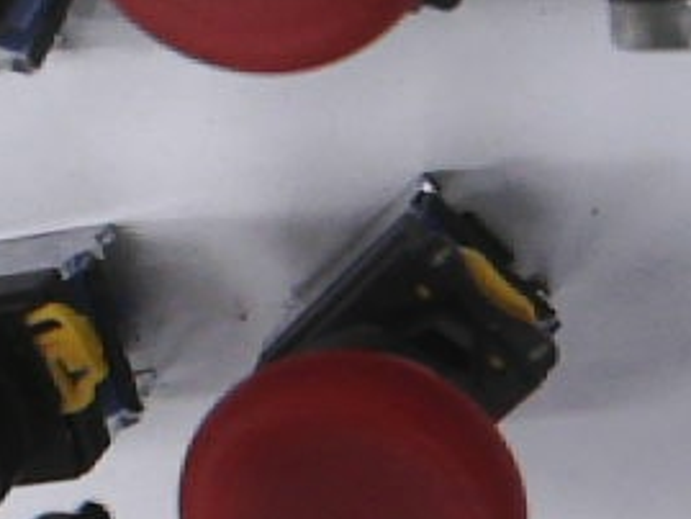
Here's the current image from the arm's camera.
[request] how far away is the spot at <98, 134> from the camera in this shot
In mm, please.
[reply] It's about 208 mm away.
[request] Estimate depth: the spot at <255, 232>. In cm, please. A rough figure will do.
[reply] The spot at <255, 232> sits about 21 cm away.
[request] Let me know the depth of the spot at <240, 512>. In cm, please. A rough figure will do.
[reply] Around 14 cm.
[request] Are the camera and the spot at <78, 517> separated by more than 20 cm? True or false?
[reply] False.
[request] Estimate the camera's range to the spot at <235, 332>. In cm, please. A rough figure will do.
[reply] Roughly 21 cm.
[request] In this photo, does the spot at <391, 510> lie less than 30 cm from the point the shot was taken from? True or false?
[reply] True.
